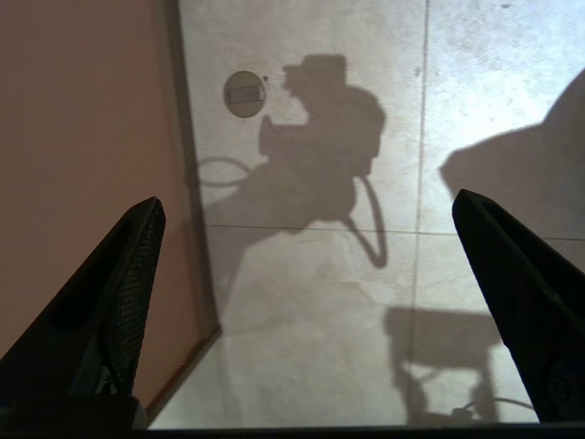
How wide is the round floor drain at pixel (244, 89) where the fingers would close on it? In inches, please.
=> I'd put it at 2.2 in.
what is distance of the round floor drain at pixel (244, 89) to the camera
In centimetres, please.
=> Maybe 51.8 cm.
